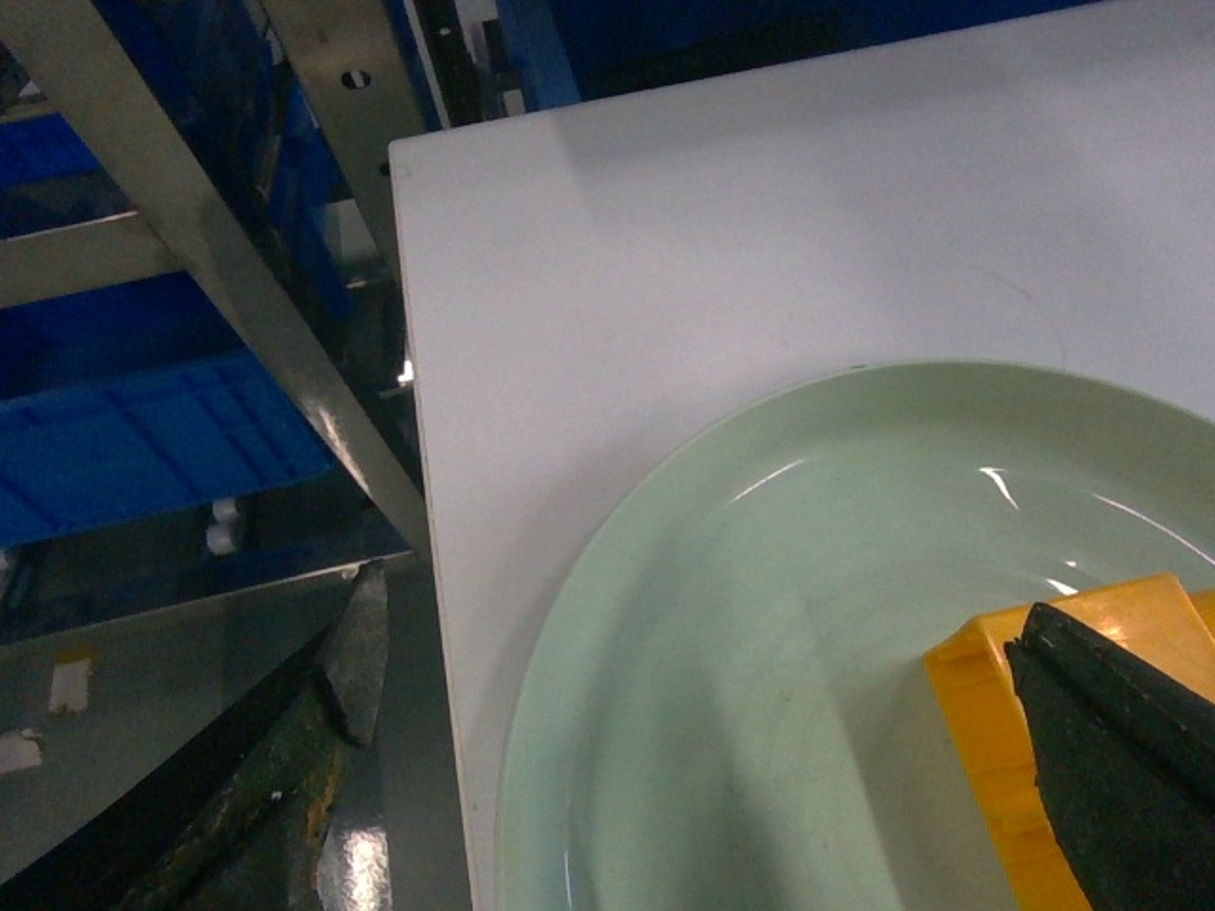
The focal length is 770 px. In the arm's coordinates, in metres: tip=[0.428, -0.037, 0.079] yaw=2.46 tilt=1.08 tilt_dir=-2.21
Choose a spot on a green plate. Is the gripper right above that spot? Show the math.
Green plate: at (760, 629)
Spot straight below the gripper: (694, 742)
Error right in the image ≈ 0.015 m
Error up in the image ≈ 0.023 m
Image right, in the arm's axes = (cos(yaw), sin(yaw)) = (cos(2.46), sin(2.46)) = (-0.777, 0.630)
Image up, in the arm's axes = (-sin(yaw), cos(yaw)) = (-0.630, -0.777)
Move = error right × image right + error up × image up = 0.015 × (-0.777, 0.630) + 0.023 × (-0.630, -0.777) = (-0.026, -0.008) m
Target = tip + move = (0.428, -0.037) + (-0.026, -0.008) = (0.402, -0.045) m
Length of the move = √((-0.026)² + (-0.008)²) = 0.027 m
Lined up (within 0.02 m)? 0.027 ≥ 0.02, so no
